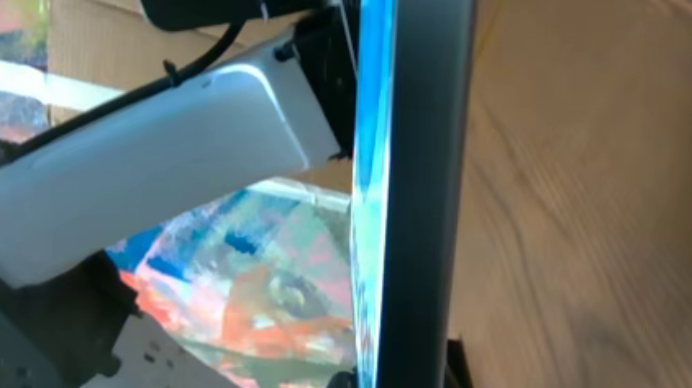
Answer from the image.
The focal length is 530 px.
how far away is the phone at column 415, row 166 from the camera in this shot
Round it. It's about 5 centimeters away.
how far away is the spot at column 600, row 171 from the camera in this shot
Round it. It's about 42 centimeters away.
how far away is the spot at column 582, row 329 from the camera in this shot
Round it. It's about 39 centimeters away.
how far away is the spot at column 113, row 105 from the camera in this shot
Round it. It's about 27 centimeters away.
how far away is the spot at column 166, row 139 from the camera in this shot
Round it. It's about 26 centimeters away.
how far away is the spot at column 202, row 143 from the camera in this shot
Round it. It's about 26 centimeters away.
